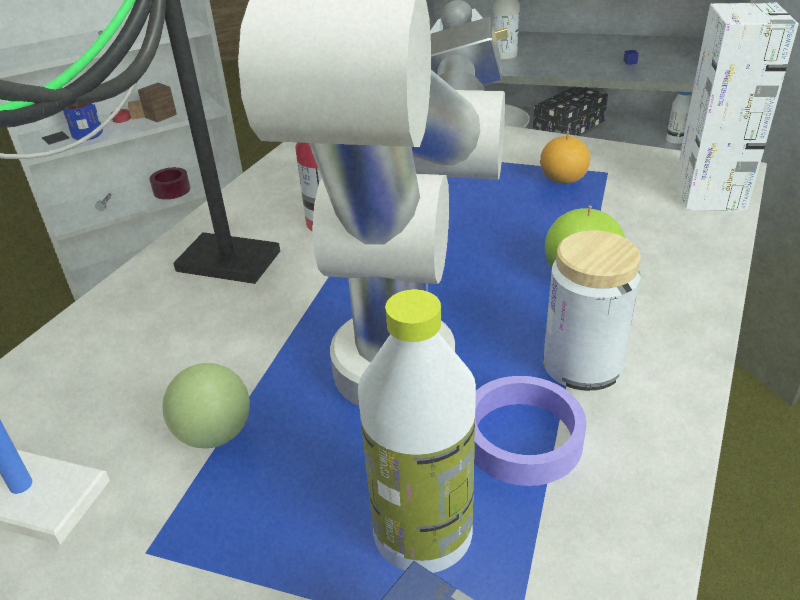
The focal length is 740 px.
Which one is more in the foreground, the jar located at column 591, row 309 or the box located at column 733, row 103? jar
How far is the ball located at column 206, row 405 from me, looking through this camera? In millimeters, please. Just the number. 551
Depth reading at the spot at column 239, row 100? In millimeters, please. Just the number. 3301
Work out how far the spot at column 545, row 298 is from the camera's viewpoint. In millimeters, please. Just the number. 727
